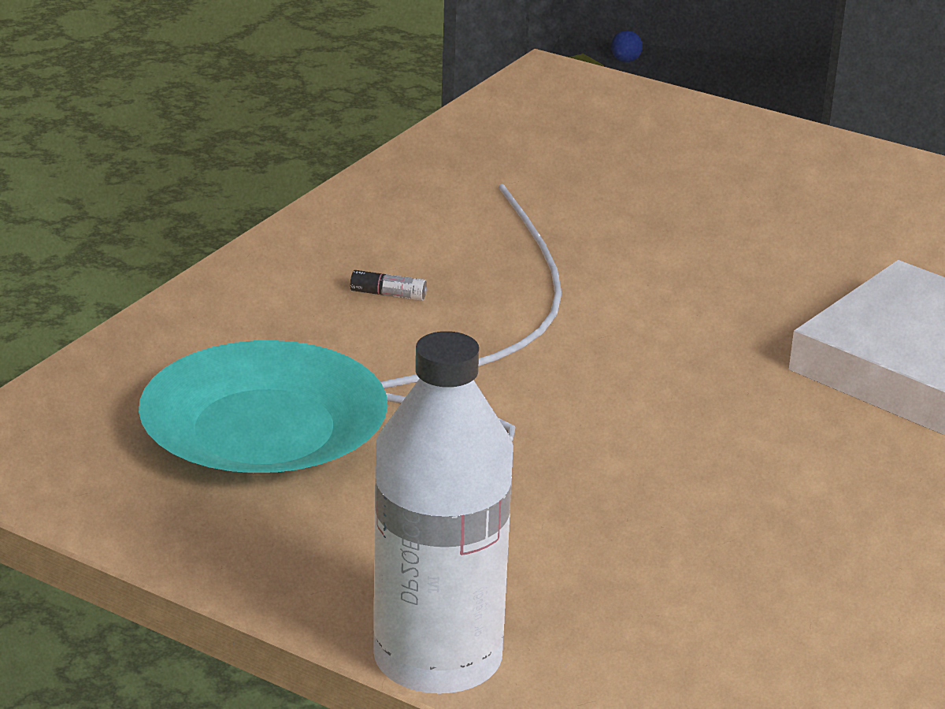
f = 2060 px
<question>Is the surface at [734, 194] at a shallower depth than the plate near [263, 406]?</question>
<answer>No.</answer>
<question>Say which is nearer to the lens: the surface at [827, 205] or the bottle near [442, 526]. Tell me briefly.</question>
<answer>The bottle near [442, 526].</answer>
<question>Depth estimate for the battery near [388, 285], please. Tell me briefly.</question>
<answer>About 4.5 feet.</answer>
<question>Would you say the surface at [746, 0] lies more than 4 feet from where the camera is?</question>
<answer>Yes.</answer>
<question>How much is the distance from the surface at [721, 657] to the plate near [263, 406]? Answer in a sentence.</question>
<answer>My estimate is 1.1 feet.</answer>
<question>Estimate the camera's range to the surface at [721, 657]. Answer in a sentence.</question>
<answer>I'd say 3.5 feet.</answer>
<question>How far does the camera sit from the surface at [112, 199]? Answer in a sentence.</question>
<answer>The surface at [112, 199] sits about 11.7 feet away.</answer>
